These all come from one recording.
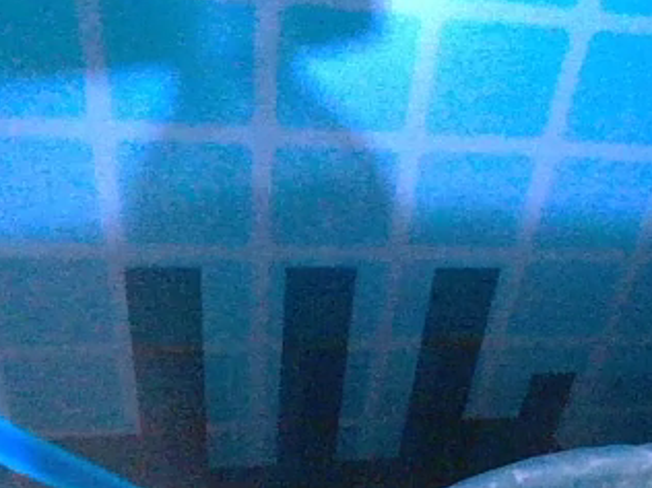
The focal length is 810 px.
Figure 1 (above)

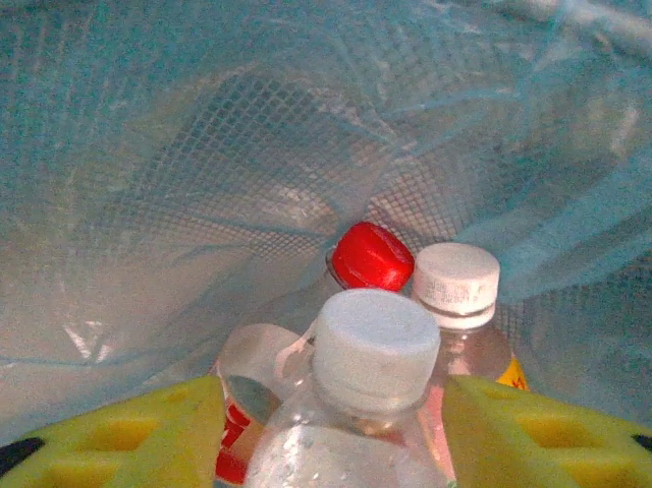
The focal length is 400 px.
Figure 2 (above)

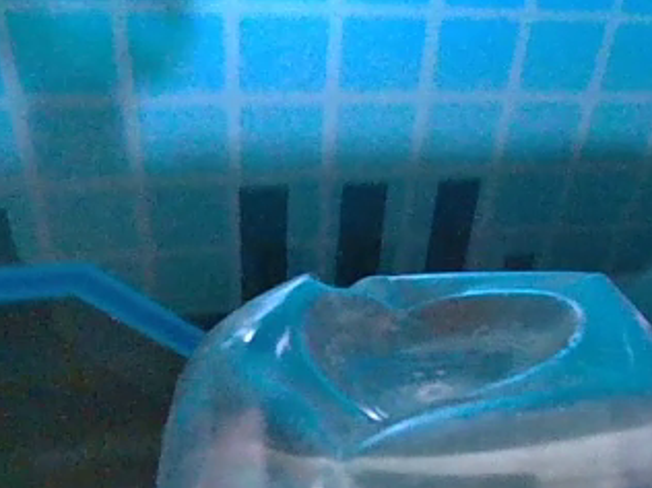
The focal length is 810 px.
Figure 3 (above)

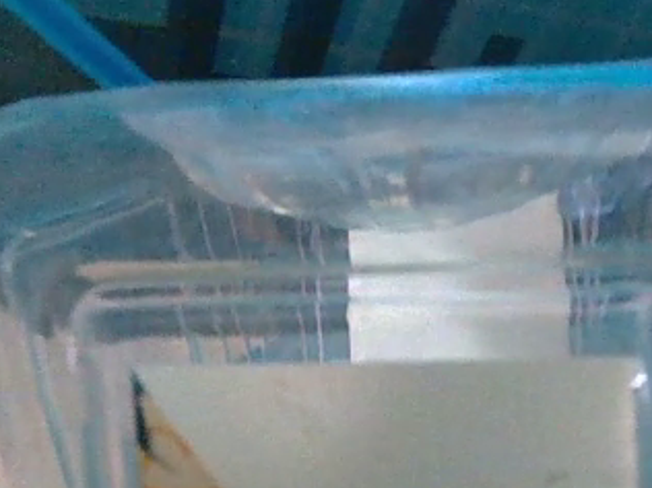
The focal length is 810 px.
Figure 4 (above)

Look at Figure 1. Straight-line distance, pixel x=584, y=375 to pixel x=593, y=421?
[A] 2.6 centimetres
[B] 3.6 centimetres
[A] 2.6 centimetres
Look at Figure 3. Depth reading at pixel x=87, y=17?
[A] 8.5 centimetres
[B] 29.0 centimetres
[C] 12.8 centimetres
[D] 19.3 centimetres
[B] 29.0 centimetres
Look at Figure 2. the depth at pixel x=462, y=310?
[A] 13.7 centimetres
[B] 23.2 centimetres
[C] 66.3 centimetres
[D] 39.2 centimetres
[A] 13.7 centimetres
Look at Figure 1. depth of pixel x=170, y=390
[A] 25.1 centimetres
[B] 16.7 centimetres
[A] 25.1 centimetres
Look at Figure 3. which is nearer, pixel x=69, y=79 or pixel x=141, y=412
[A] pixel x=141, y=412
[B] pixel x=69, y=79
[B] pixel x=69, y=79
